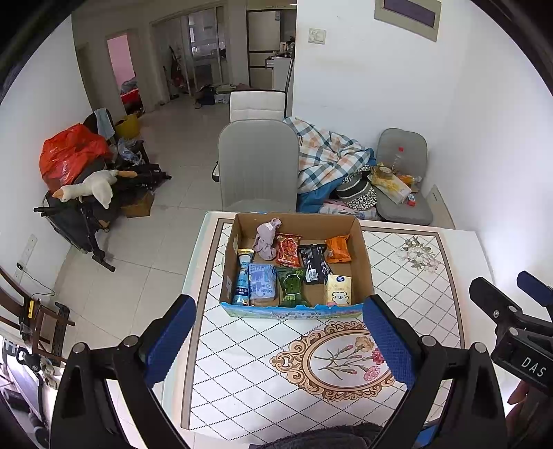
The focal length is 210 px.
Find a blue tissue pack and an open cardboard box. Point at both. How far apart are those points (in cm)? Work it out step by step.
Blue tissue pack: pixel (262, 282), depth ≈ 50.1 cm
Open cardboard box: pixel (363, 266), depth ≈ 48.8 cm
Difference in the image plane ≈ 24.8 cm
Depth difference = 50.1 − 48.8 = 1.3 cm
Distance = √(difference in the image plane² + depth difference²) = √(24.8² + 1.3²) = 24.8 cm
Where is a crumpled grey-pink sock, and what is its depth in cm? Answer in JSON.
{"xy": [266, 240], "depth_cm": 55.3}
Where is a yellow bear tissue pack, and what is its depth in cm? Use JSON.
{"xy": [337, 290], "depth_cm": 47.8}
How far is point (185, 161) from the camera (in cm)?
205.0
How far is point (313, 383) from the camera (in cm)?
40.1
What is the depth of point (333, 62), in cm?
83.5
